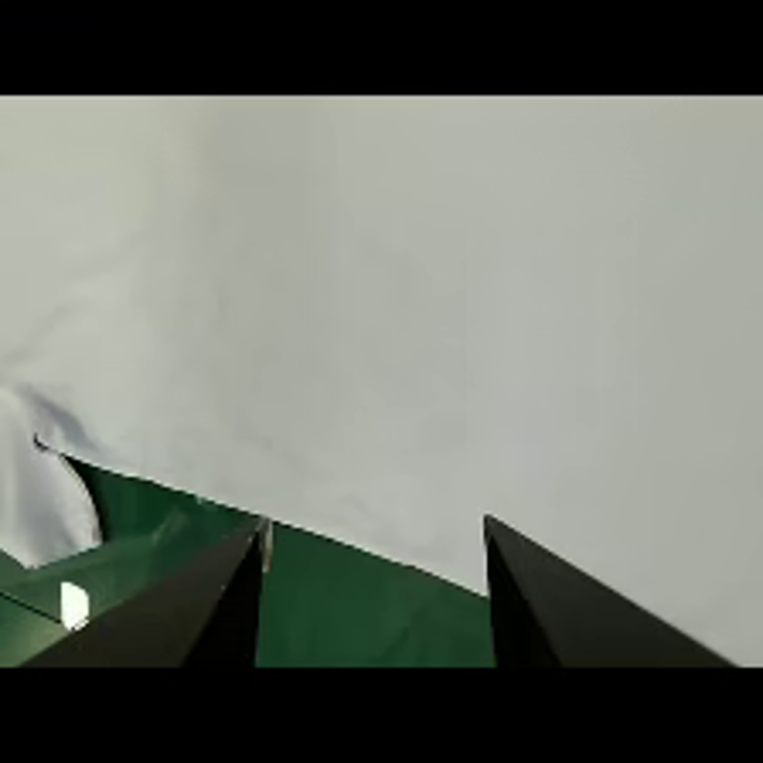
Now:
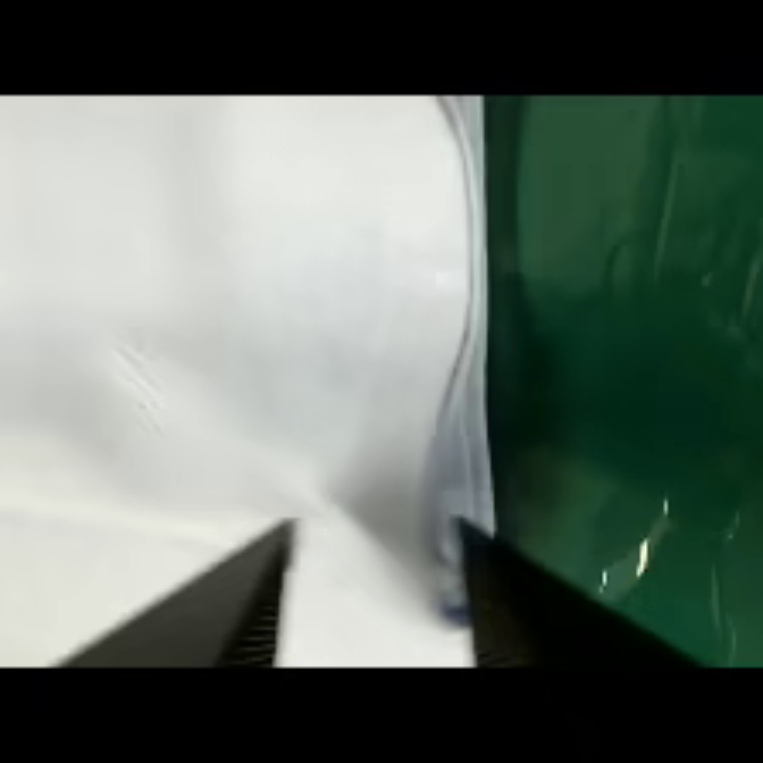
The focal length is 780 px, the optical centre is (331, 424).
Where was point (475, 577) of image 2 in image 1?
on the gripper
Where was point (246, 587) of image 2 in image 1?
on the gripper
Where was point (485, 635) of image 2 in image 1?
on the gripper
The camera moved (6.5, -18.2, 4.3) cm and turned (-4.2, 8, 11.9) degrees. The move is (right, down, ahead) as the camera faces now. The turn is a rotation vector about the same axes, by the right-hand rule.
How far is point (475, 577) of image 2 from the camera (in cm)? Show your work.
Same point in image 1: it moves with the camera, so can't triangulate
Depth by eye ≈ 14.3 cm
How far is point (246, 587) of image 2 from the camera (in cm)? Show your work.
Same point in image 1: it moves with the camera, so can't triangulate
Depth by eye ≈ 13.2 cm
